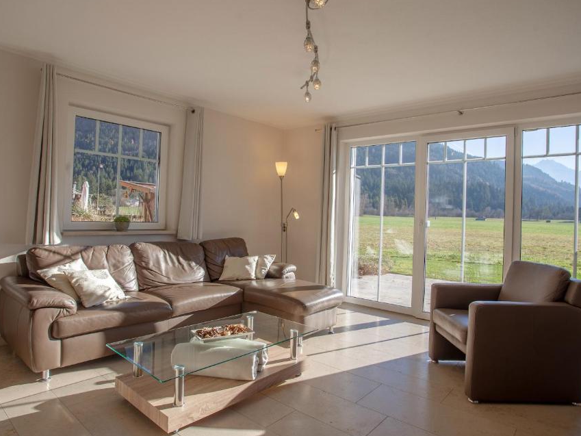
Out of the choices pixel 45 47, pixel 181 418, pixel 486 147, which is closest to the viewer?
pixel 181 418

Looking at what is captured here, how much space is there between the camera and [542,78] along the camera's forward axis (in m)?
3.62

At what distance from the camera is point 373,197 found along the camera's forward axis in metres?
5.13

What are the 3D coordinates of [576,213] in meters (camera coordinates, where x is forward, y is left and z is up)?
(3.76, -2.85, 0.04)

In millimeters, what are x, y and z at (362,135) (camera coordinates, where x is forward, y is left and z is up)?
(5104, -973, 1120)

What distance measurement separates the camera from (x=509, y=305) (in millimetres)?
2599

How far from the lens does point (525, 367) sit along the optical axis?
101 inches

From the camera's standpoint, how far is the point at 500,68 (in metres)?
3.44

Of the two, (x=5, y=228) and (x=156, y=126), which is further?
(x=156, y=126)

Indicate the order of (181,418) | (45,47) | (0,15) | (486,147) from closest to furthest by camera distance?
(181,418), (0,15), (45,47), (486,147)

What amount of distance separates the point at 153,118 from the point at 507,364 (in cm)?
419

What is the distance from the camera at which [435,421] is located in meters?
2.32

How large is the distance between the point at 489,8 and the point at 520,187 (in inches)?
85.9

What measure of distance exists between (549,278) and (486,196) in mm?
1576

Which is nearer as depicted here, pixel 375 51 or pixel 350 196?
pixel 375 51

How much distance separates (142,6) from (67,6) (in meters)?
0.53

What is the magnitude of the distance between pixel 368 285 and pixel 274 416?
3.12 meters

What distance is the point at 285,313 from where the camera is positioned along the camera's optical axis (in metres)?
3.72

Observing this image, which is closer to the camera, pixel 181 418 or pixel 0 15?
pixel 181 418

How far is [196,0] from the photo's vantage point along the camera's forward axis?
2.50 metres

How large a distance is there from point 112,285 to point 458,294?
120 inches

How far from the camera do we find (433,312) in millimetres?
3364

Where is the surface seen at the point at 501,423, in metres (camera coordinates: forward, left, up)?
(2.33, -1.30, -1.26)
